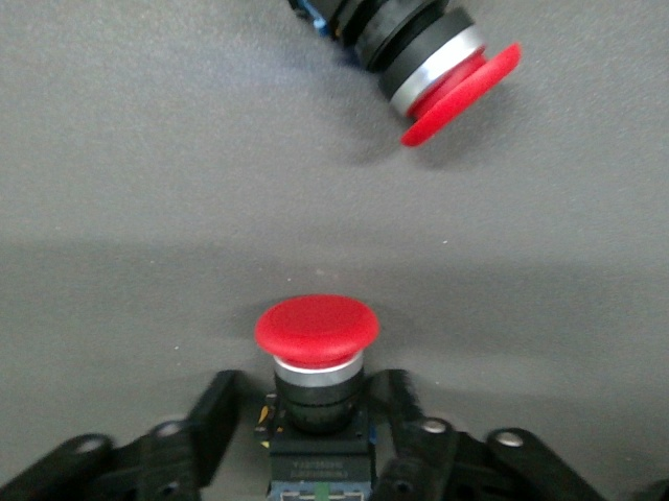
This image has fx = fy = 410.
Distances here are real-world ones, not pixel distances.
Say how far the spot at [582, 379] is from the spot at [394, 201].
Answer:
4 in
I need to know which is nearer the camera, the spot at [82, 414] or the spot at [526, 134].
Answer:
the spot at [526, 134]
Please verify whether the lens is less than 2 in from the spot at [278, 357]. Reply YES or NO.
Answer:
NO
Please determine whether the spot at [609, 172] is closer to the camera than the spot at [135, 435]. Reply YES or NO.
Answer:
YES
depth of the spot at [582, 379]
Answer:
6 in
